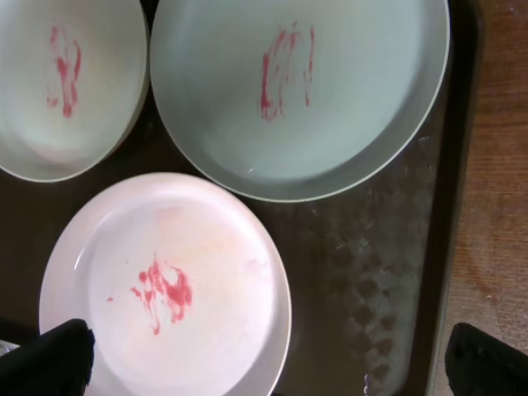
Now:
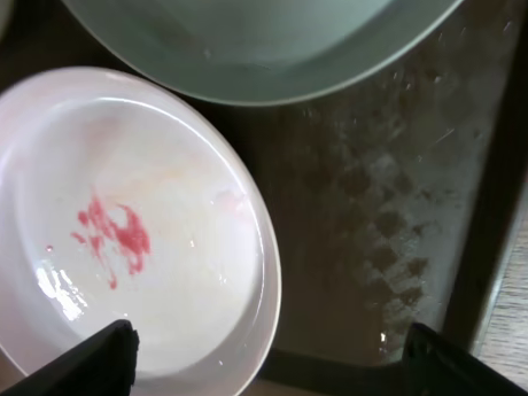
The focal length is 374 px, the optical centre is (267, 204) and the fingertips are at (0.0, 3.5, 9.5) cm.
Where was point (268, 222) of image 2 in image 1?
[285, 282]
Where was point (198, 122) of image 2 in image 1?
[241, 211]
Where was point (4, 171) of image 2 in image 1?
[90, 241]
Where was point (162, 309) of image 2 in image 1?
[193, 352]
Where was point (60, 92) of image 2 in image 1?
[146, 188]
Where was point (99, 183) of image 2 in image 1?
[160, 251]
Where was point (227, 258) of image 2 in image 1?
[250, 311]
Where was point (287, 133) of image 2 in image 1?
[299, 223]
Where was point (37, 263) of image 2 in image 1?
[96, 312]
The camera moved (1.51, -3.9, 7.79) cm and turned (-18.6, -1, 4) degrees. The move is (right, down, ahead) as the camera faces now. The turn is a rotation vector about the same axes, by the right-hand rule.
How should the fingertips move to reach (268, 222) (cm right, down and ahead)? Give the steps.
Match in image 1: (285, 282)
Lens distortion: small
With the camera's turn undone = (285, 282) rotated by (18.6, 1, -4) degrees = (292, 158)
Parallax in y = 158 - 222 = -64 px
Pixels from centre = 158 - 204 = -46 px
Depth = (focal length * move down - pixels from centre * move ahead) / parallax = (374 * (-3.9) - (-46) * 7.79) / (-64) = (-1458.6 - (-358.34)) / (-64) = -1100.26 / (-64) = 17.2 cm
Right of the camera = (x - centre x) * depth / focal length = (268 - 267) * 17.2 / 374 = 0.0 cm
Down from the camera = (y - centre y) * depth / focal length = (222 - 204) * 17.2 / 374 = 0.8 cm
From the fingertips = (right, down, depth) - fingertips = (0.0, 0.8, 17.2) - (0.0, 3.5, 9.5) = (0.0, -2.7, 7.7) cm
Between the fingers? no
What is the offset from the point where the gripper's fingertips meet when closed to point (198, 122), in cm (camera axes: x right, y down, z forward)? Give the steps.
Match in image 1: (241, 211)
Lens distortion: small
With the camera's turn undone = (241, 211) rotated by (18.6, 1, -4) degrees = (243, 88)
Parallax in x = 243 - 198 = 45 px
Pixels from centre = 243 - 267 = -24 px
Depth = (focal length * move right - pixels from centre * move ahead) / parallax = (374 * 1.51 - (-24) * 7.79) / 45 = (564.74 - (-186.96)) / 45 = 751.7 / 45 = 16.7 cm
Right of the camera = (x - centre x) * depth / focal length = (198 - 267) * 16.7 / 374 = -3.1 cm
Down from the camera = (y - centre y) * depth / focal length = (122 - 204) * 16.7 / 374 = -3.7 cm
From the fingertips = (right, down, depth) - fingertips = (-3.1, -3.7, 16.7) - (0.0, 3.5, 9.5) = (-3.1, -7.2, 7.2) cm
Between the fingers? no
